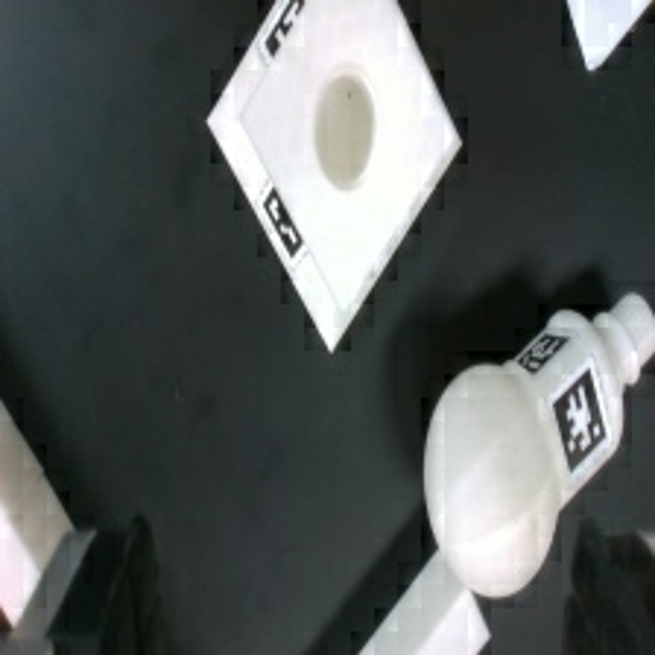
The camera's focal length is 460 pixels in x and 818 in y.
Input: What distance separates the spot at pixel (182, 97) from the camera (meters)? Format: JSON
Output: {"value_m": 0.221}
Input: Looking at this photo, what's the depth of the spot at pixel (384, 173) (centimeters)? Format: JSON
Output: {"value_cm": 16.9}
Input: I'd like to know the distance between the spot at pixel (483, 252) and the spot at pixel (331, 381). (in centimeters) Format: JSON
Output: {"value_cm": 8.8}
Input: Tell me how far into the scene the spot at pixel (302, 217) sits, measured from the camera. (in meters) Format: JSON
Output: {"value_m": 0.167}
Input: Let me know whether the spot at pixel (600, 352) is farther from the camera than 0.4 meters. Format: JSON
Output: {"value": false}
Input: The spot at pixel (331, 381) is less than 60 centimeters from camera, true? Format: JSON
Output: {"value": true}
